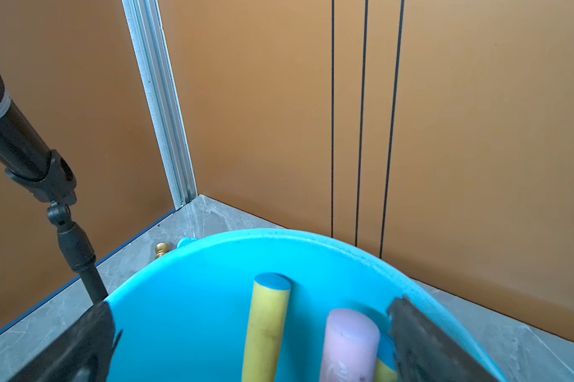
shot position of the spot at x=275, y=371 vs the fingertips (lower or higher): Lower.
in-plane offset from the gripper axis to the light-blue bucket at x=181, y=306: 5.1 cm left, 8.8 cm down.
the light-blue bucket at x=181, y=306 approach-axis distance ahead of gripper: 6.9 cm.
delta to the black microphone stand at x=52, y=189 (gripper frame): 19.0 cm left, 5.8 cm down, 16.0 cm forward.
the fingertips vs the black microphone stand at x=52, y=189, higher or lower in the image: Lower.
